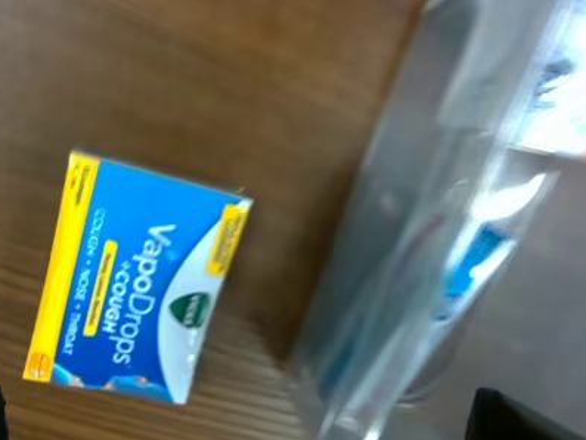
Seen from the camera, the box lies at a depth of 8.3 inches.
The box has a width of 2.9 inches.
